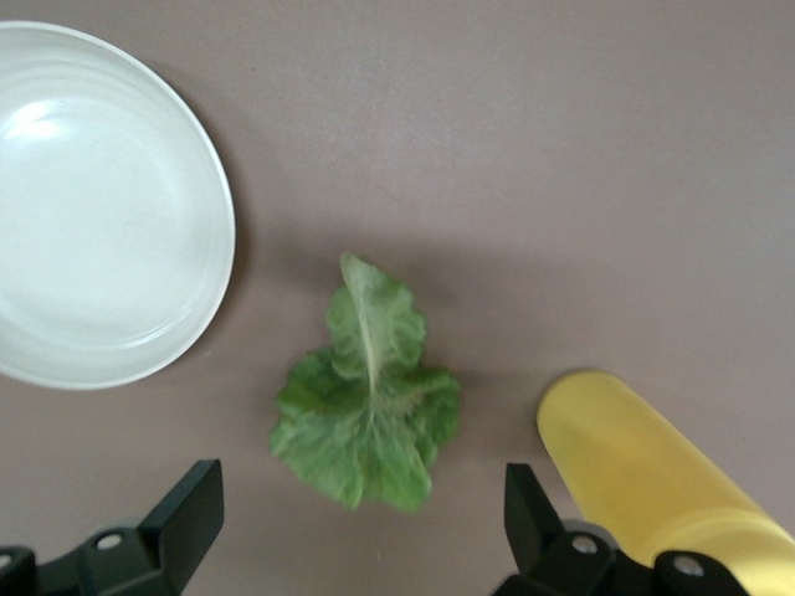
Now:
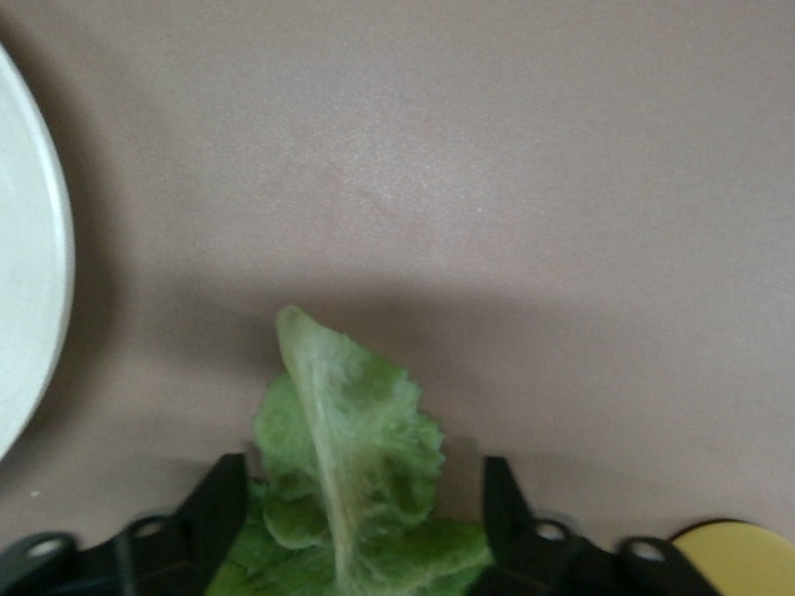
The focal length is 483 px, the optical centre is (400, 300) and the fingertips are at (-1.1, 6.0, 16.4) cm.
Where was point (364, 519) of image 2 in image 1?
[384, 361]
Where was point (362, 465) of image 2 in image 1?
[383, 333]
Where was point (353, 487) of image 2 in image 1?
[378, 343]
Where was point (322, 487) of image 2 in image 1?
[362, 344]
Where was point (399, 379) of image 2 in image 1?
[401, 288]
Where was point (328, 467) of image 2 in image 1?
[366, 332]
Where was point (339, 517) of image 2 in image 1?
[371, 358]
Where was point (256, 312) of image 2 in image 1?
[325, 255]
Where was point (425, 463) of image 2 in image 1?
[416, 334]
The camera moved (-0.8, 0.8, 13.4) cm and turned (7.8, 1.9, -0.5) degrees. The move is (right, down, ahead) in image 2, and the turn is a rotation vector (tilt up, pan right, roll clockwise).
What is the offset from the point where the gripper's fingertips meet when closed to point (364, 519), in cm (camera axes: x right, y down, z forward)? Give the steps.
Same point in image 1: (384, 361)
Lens distortion: small
Without the rotation = (384, 361) rotated by (-7.8, -1.9, 0.5) degrees = (366, 429)
Disparity in y = 429 - 519 = -90 px
Pixels from centre = 429 - 300 = 129 px
Depth = (focal length * move down - pixels from centre * move ahead) / disparity = (483 * 0.8 - 129 * 13.4) / (-90) = (386.4 - 1728.6) / (-90) = -1342.2 / (-90) = 14.9 cm
Right of the camera = (x - centre x) * depth / focal length = (364 - 400) * 14.9 / 483 = -1.1 cm
Down from the camera = (y - centre y) * depth / focal length = (519 - 300) * 14.9 / 483 = 6.8 cm
From the fingertips = (right, down, depth) - fingertips = (-1.1, 6.8, 14.9) - (-1.1, 6.0, 16.4) = (0.0, 0.8, -1.5) cm
Would the fingertips close on that exact spot? yes
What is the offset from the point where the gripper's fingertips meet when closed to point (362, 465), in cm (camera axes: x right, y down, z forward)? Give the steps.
Same point in image 1: (383, 333)
Lens distortion: small
Without the rotation = (383, 333) rotated by (-7.8, -1.9, 0.5) degrees = (366, 400)
Disparity in y = 400 - 465 = -65 px
Pixels from centre = 400 - 300 = 100 px
Depth = (focal length * move down - pixels from centre * move ahead) / disparity = (483 * 0.8 - 100 * 13.4) / (-65) = (386.4 - 1340) / (-65) = -953.6 / (-65) = 14.7 cm
Right of the camera = (x - centre x) * depth / focal length = (362 - 400) * 14.7 / 483 = -1.2 cm
Down from the camera = (y - centre y) * depth / focal length = (465 - 300) * 14.7 / 483 = 5.0 cm
From the fingertips = (right, down, depth) - fingertips = (-1.2, 5.0, 14.7) - (-1.1, 6.0, 16.4) = (-0.1, -1.0, -1.7) cm
Would the fingertips close on that exact spot? maybe
